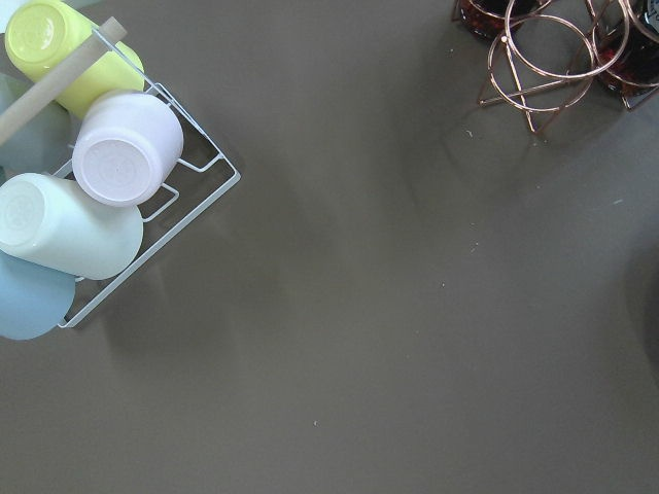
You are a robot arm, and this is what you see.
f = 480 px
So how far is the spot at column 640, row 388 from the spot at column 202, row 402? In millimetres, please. 389
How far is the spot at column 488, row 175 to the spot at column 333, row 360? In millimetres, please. 225
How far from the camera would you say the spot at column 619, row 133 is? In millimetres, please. 440
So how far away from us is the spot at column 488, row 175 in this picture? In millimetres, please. 447
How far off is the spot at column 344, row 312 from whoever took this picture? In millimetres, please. 445
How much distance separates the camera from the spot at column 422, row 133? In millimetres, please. 459
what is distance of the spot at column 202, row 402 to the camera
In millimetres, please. 447
